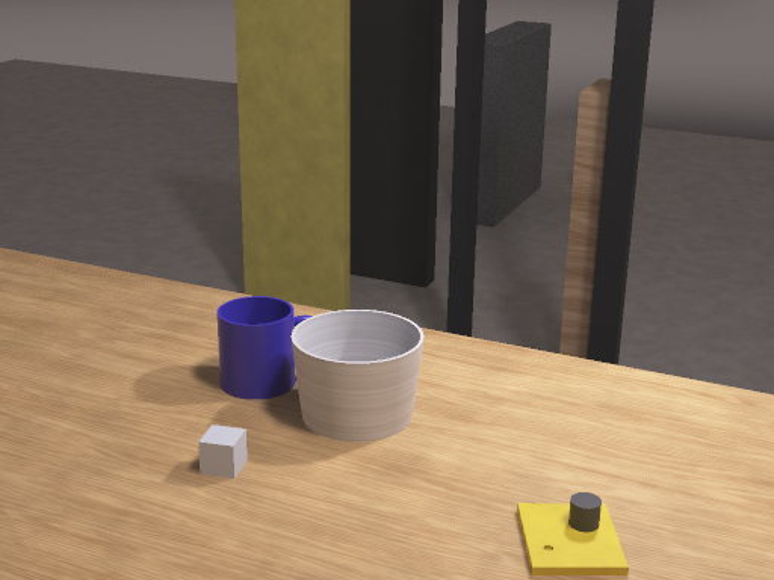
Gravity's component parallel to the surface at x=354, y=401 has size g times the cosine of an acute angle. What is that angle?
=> Approximately 6°
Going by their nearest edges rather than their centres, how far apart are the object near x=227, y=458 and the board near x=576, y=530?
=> Approximately 257mm
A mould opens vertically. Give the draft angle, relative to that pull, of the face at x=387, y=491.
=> Approximately 90°
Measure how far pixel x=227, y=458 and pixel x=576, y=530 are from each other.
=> Approximately 317mm
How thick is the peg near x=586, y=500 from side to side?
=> Approximately 26mm
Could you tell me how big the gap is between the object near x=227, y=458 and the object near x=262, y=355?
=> Approximately 118mm
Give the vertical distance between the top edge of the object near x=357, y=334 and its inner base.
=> Approximately 83mm
